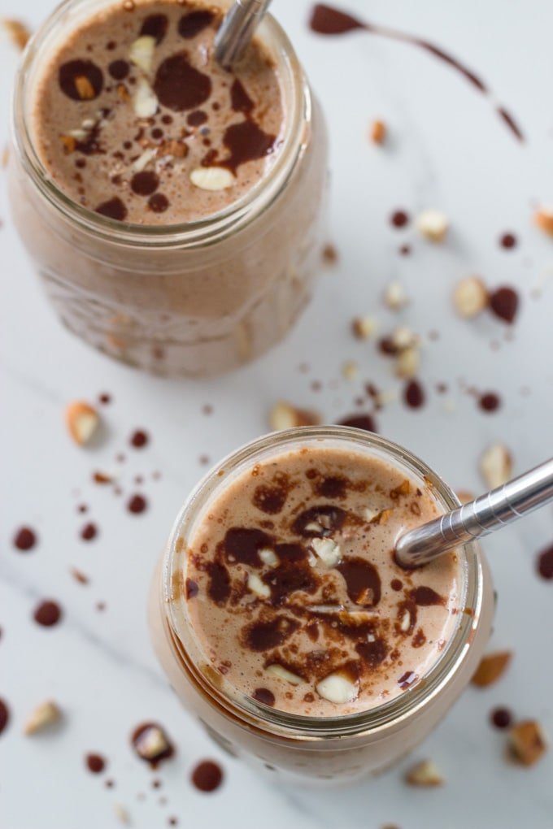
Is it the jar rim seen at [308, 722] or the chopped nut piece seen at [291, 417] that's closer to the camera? the jar rim
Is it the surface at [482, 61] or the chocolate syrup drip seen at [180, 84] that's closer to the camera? the chocolate syrup drip seen at [180, 84]
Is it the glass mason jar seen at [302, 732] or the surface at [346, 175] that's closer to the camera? the glass mason jar seen at [302, 732]
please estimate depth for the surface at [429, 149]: about 49 cm
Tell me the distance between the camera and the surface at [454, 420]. about 48 cm
